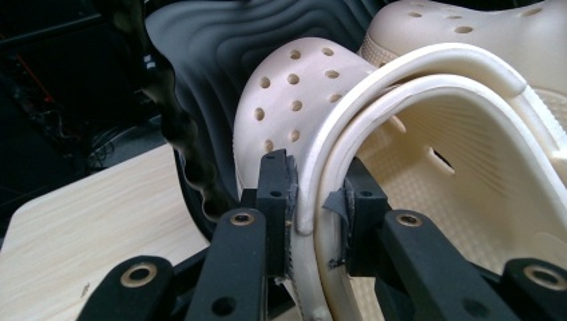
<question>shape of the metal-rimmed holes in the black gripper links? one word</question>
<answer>Round</answer>
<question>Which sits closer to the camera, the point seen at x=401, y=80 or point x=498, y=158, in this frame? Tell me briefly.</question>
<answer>the point seen at x=401, y=80</answer>
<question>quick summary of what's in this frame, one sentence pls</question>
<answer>A black gripper has its jaws around the edge of a cream item with small holes in it, with a black ridged object and a light wood surface behind.</answer>
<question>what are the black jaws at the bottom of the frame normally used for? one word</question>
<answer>Gripping</answer>
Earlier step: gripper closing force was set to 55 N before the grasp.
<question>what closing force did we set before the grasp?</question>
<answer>55 N</answer>
